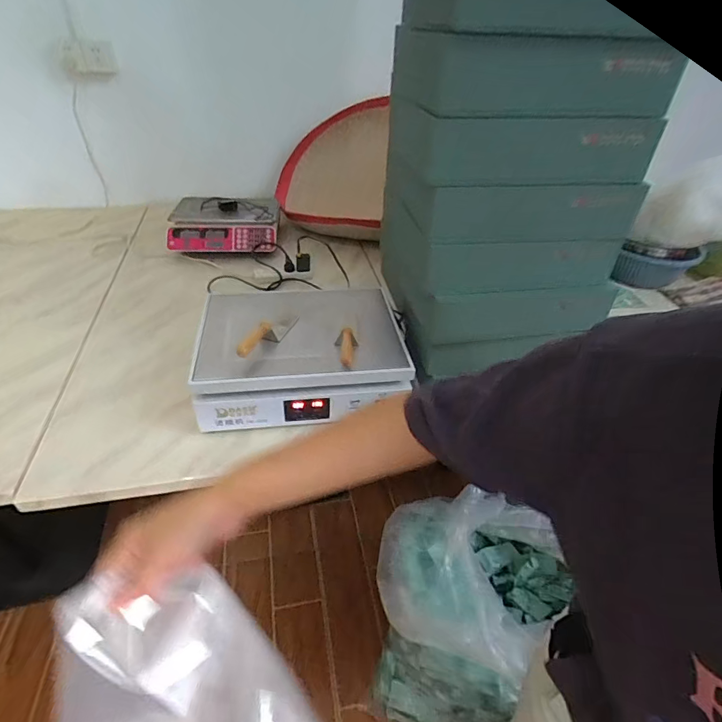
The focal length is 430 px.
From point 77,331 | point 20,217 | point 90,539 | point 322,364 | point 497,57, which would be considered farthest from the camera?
point 20,217

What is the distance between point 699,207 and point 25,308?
188.4cm

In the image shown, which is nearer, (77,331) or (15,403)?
(15,403)

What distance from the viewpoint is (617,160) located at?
2.209ft

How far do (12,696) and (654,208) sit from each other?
2.18 metres

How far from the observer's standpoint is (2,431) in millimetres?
848

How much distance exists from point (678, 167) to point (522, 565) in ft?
3.76

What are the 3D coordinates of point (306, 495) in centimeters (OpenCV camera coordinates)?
(-5.1, 12.5, 40.0)

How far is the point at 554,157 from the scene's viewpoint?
0.66m

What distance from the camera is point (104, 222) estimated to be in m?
1.56

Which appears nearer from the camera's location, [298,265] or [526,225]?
[526,225]

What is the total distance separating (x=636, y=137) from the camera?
651 millimetres

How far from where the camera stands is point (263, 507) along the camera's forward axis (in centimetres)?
38.6

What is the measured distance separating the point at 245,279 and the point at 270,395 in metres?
0.64

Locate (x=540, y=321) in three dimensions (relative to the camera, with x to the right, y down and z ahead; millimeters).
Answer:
(349, -76, 830)

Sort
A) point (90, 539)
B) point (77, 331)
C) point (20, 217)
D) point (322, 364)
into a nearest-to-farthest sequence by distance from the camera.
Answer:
1. point (322, 364)
2. point (77, 331)
3. point (90, 539)
4. point (20, 217)

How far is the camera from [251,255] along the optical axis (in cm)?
143.5

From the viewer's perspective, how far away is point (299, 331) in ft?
2.97

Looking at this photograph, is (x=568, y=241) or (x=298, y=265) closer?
(x=568, y=241)

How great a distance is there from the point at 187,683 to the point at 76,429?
0.68 metres

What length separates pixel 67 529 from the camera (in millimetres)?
1277

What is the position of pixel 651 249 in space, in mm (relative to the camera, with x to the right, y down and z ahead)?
(909, -348, 1337)

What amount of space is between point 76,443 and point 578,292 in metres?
1.00
